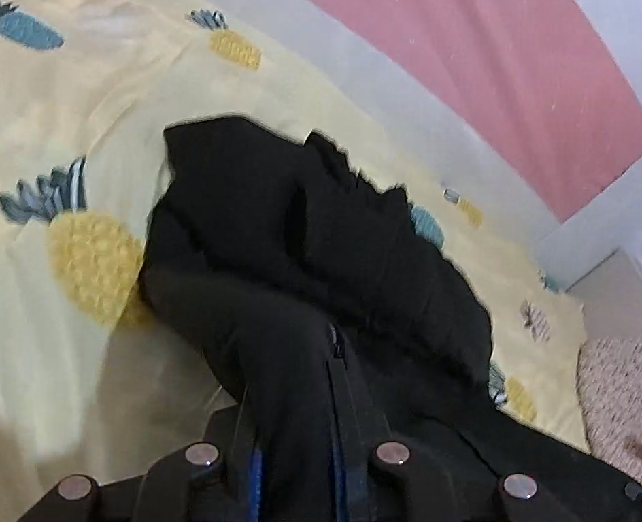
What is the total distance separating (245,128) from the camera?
46.3 centimetres

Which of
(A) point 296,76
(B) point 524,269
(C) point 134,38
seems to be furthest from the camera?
(B) point 524,269

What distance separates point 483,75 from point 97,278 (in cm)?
94.2

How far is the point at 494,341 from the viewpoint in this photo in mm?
785

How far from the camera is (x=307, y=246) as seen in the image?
1.369 ft

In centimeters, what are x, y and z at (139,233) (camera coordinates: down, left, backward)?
(-2.5, 16.7, -36.3)

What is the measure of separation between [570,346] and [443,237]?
65.1 cm

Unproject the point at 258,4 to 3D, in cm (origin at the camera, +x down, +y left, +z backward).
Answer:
(-54.3, 12.5, -76.4)

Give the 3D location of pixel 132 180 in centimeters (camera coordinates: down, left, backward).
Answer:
(-8.3, 19.1, -39.4)

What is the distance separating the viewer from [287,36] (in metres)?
0.819

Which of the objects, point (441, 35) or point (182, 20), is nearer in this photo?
point (182, 20)

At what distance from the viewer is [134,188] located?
0.391 m

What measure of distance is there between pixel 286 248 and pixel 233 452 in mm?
334

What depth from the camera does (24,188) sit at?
290 millimetres

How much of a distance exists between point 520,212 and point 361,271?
36.83 inches

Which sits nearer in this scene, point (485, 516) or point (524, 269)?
point (485, 516)

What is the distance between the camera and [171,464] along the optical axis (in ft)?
0.237

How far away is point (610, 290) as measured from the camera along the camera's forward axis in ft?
4.115

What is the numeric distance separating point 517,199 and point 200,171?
1032 millimetres

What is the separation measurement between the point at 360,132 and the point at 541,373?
0.702 metres

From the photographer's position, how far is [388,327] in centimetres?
46.5

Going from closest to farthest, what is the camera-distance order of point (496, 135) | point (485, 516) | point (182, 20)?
point (485, 516) < point (182, 20) < point (496, 135)

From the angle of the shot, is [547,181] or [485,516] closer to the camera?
[485,516]
